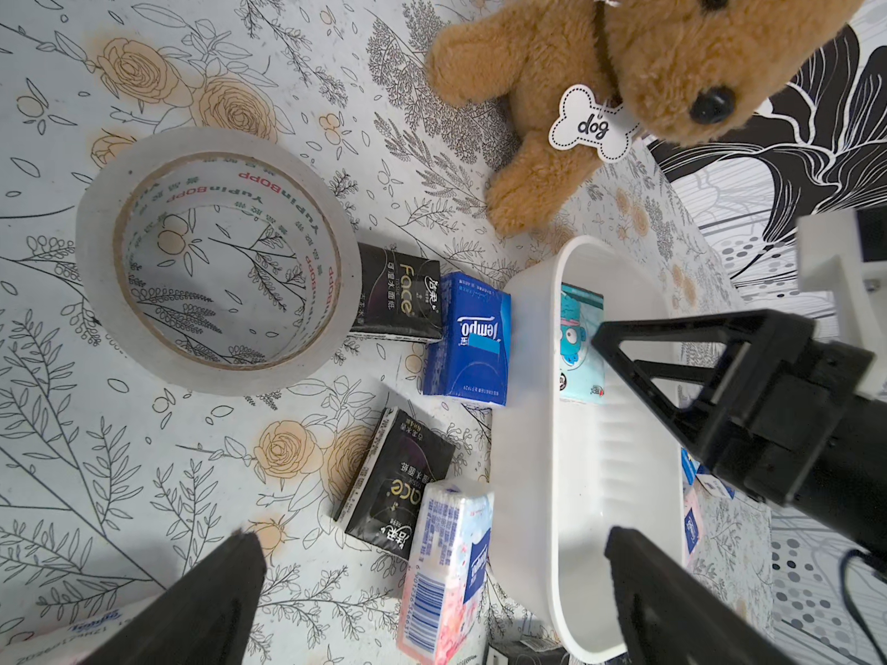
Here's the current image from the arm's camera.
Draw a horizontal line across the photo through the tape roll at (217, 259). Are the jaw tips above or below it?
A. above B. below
B
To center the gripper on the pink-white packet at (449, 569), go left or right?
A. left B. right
B
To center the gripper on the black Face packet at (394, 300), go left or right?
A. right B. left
B
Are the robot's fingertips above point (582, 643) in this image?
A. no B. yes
B
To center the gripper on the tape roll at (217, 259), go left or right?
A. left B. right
A
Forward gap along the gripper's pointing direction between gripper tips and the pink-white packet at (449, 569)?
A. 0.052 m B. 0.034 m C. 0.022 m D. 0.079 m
A
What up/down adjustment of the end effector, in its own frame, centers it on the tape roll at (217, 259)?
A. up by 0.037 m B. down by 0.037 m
A
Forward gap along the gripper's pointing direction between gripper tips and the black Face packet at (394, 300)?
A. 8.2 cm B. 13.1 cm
B
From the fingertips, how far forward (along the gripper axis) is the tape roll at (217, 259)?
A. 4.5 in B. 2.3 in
A
